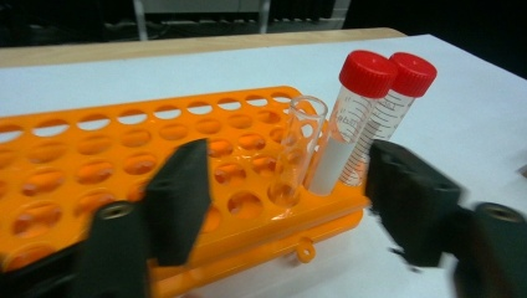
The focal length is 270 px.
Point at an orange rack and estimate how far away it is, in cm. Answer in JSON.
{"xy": [82, 155], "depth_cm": 15.0}
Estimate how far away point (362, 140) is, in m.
0.141
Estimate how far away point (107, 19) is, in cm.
177.9
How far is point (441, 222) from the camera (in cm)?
6.8
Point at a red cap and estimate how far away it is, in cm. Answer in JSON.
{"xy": [368, 72], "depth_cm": 10.1}
